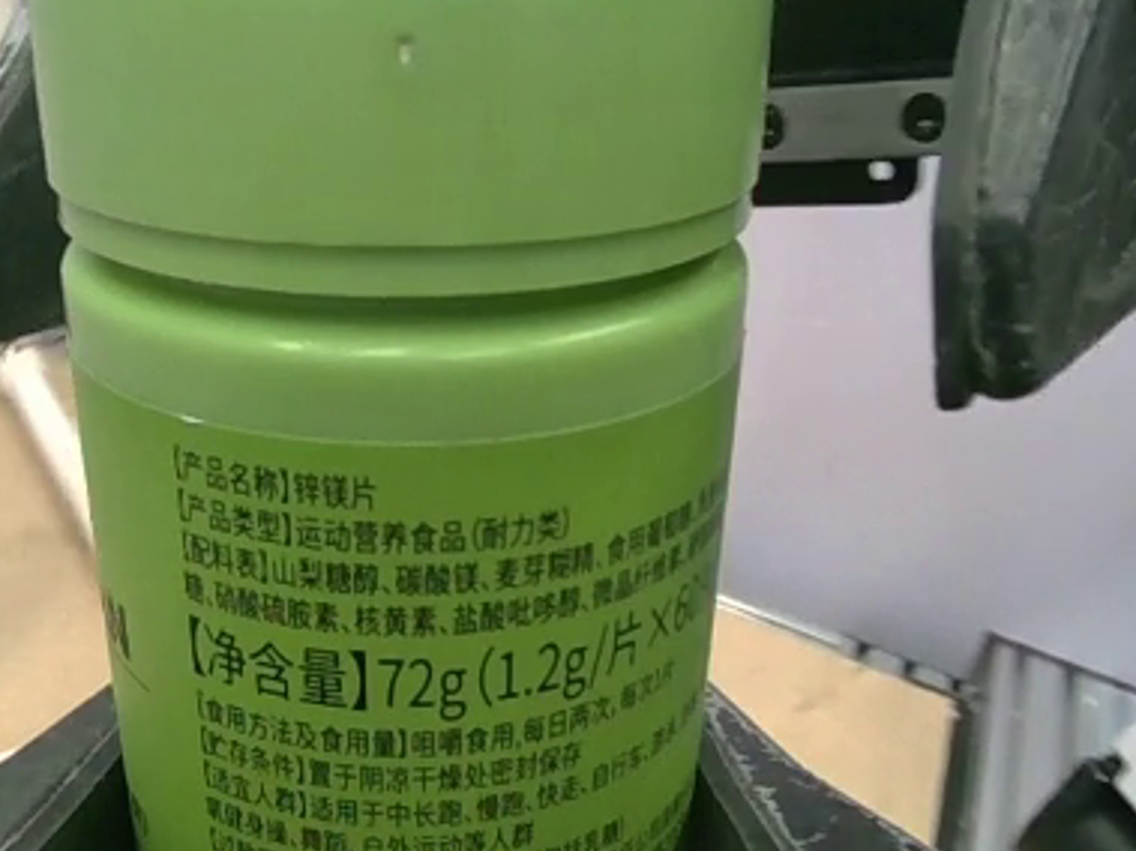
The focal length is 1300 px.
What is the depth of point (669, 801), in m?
0.100
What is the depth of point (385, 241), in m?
0.069
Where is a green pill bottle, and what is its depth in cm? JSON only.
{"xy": [406, 121], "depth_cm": 6.7}
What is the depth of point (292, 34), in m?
0.065
